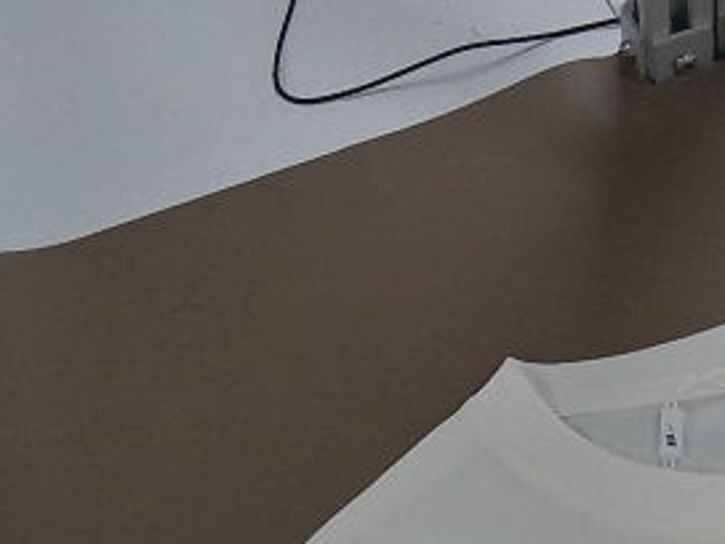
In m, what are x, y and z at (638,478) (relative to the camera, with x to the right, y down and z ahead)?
(0.096, 0.072, 0.419)

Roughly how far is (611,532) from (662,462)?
3.3 centimetres

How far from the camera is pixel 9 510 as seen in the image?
1.577 feet

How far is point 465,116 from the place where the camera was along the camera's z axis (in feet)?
1.838

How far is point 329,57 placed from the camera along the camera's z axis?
0.784m

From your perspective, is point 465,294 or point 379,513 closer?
point 379,513

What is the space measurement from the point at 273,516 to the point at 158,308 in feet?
0.398

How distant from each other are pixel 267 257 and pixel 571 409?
0.157 m

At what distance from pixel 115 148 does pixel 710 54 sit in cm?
38.6

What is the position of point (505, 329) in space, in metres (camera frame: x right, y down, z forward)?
(0.056, 0.022, 0.478)

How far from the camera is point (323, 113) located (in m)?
0.752

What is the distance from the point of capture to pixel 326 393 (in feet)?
1.572

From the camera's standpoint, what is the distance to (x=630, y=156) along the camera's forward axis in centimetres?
52.0

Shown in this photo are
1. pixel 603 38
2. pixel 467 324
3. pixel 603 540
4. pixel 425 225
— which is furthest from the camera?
pixel 603 38

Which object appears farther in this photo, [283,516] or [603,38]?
[603,38]

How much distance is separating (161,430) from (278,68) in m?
0.357

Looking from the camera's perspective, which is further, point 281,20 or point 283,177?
point 281,20

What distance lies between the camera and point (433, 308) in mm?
494

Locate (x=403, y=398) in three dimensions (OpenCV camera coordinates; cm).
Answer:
(1.6, 4.8, 46.9)

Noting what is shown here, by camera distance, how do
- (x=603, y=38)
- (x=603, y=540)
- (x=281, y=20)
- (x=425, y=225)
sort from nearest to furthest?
1. (x=603, y=540)
2. (x=425, y=225)
3. (x=603, y=38)
4. (x=281, y=20)

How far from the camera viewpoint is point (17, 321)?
1.790ft

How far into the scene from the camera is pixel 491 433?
0.446 metres

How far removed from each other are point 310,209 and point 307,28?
0.292 m
